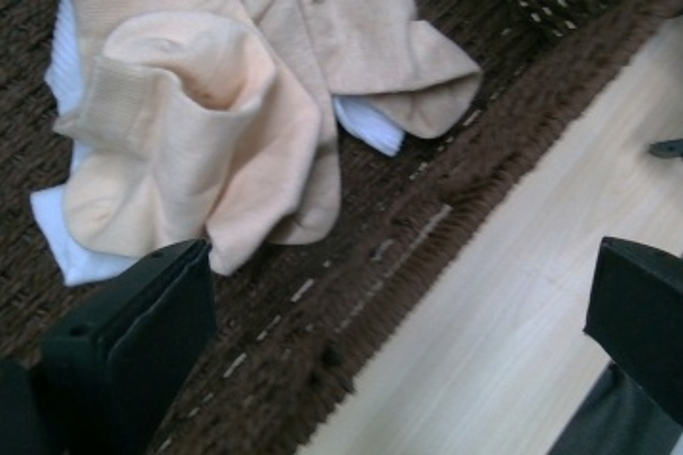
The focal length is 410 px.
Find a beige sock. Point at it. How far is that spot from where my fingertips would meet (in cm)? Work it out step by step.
Where the fingertips would meet: at (395, 255), depth ≈ 11.4 cm
Beige sock: at (196, 118), depth ≈ 15.4 cm
Forward = object depth - fingertip depth = 15.4 - 11.4 = 4.0 cm
Right of the fingertips ≈ -7.1 cm
Down from the fingertips ≈ -4.8 cm
Total distance = √(forward² + right² + down²) = √(4.0² + (-7.1)² + (-4.8)²) = 9.5 cm
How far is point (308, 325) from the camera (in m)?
0.176
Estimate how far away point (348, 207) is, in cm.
23.6
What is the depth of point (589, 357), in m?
0.275
